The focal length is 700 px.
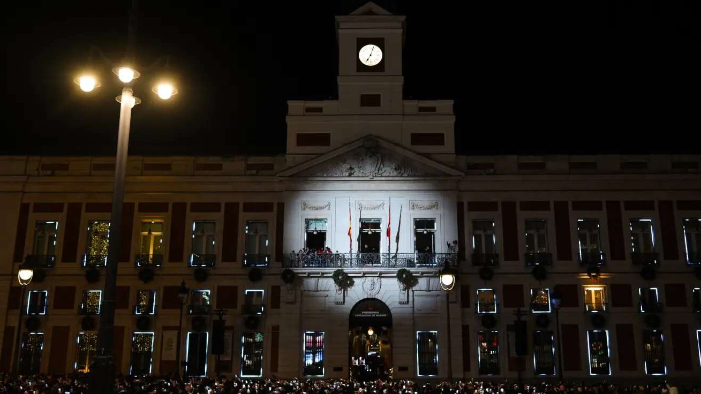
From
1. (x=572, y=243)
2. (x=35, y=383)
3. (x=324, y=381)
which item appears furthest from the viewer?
(x=572, y=243)

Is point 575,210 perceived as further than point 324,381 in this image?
Yes

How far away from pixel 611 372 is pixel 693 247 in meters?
9.46

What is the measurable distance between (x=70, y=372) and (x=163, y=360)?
5123 millimetres

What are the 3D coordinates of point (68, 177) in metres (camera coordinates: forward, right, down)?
(44.42, -17.60, -1.20)

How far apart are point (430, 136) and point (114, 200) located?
30.6 meters

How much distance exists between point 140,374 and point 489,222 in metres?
22.2

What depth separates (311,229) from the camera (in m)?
42.7

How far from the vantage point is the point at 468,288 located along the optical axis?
41.0m

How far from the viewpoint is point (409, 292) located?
134 feet

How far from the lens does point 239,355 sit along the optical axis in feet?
133

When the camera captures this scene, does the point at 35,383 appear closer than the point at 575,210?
Yes

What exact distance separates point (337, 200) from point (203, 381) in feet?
58.7

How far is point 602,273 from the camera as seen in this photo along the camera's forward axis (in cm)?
4102

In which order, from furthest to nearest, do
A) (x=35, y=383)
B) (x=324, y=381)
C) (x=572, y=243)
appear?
(x=572, y=243)
(x=324, y=381)
(x=35, y=383)

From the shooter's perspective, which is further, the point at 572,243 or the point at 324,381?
the point at 572,243

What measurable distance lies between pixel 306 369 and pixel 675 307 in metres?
21.9

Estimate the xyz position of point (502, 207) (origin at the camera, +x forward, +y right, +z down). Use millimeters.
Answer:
(42612, 9366, 677)

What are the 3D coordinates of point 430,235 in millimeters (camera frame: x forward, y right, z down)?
(42293, 4877, 2363)

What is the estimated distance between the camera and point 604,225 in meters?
42.1

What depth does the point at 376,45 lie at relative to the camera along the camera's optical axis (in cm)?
4523

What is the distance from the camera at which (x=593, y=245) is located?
1654 inches

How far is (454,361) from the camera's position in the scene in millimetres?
39658
